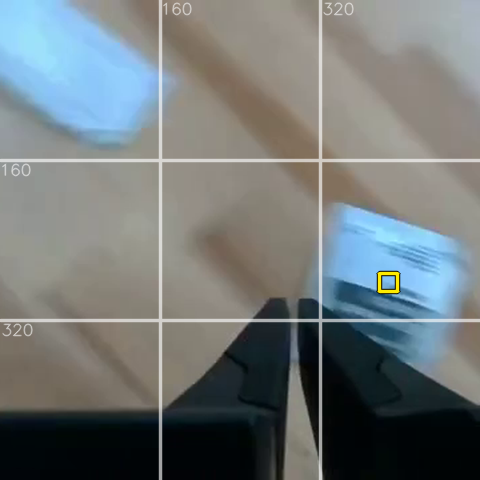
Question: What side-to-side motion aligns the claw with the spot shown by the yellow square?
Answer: right: 3.6 cm

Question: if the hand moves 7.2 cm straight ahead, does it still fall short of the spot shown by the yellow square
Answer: no

